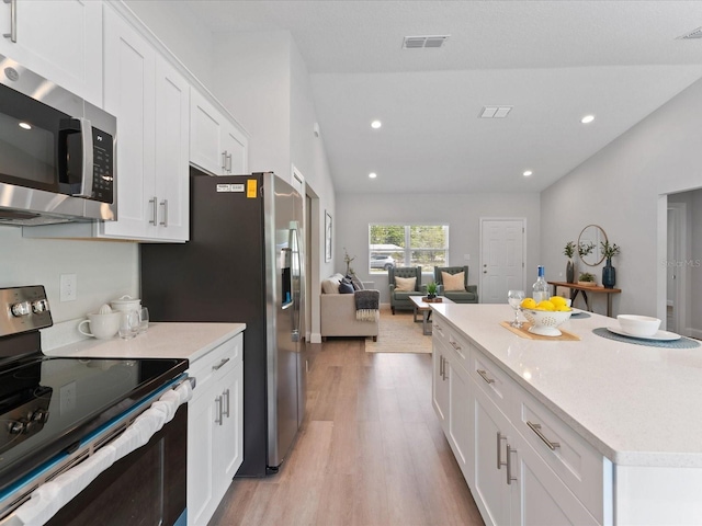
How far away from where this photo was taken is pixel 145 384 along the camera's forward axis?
103 centimetres

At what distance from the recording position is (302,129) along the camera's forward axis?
11.8 ft

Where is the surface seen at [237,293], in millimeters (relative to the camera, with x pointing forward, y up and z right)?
(1885, -167, -627)

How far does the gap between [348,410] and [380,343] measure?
6.78 ft

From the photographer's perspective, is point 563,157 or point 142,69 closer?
point 142,69

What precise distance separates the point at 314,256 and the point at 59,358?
3.89 m

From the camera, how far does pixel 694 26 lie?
315 cm

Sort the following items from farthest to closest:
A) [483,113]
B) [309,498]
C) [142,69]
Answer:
[483,113], [309,498], [142,69]

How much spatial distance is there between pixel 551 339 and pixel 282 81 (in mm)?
2811

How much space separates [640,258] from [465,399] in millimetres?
5129

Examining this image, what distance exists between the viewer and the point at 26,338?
4.14 ft

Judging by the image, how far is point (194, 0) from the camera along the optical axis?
260 centimetres

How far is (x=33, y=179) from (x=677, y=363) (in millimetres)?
2137

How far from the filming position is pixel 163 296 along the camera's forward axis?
6.24 ft

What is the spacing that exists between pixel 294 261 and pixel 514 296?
1.33 m

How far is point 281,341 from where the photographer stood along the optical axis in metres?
2.00

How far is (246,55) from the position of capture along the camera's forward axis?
2.96 metres

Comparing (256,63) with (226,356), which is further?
(256,63)

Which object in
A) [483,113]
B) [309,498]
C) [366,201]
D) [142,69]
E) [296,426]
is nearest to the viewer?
[142,69]

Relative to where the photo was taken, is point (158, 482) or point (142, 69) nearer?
point (158, 482)

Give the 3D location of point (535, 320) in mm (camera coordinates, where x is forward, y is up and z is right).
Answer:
(1566, -264, 848)

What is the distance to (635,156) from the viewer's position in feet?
16.9

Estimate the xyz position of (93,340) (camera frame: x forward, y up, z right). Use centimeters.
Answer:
(154, -35, -116)
